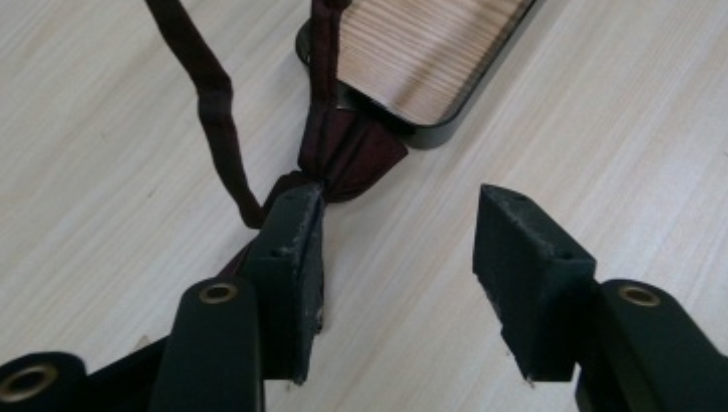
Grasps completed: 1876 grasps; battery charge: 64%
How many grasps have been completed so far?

So far, 1876 grasps have been completed.

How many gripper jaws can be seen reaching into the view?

There are two gripper jaws in view.

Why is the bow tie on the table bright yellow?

It's dark maroon, not yellow.

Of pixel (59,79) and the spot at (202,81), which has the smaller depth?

the spot at (202,81)

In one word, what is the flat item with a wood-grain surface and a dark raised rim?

Tray

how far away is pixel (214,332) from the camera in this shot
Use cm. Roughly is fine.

6 cm

